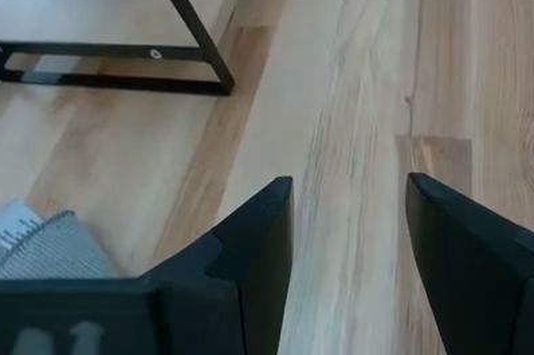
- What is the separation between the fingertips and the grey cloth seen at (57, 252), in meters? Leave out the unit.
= 0.174
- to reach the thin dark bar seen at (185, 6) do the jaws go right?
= No
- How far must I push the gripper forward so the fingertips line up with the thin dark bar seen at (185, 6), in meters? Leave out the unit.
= 0.136
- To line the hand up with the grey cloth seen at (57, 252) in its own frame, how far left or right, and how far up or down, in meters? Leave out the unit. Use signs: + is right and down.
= [-0.134, 0.079]
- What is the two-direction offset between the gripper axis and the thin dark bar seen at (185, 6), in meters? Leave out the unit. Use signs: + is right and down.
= [-0.074, -0.033]
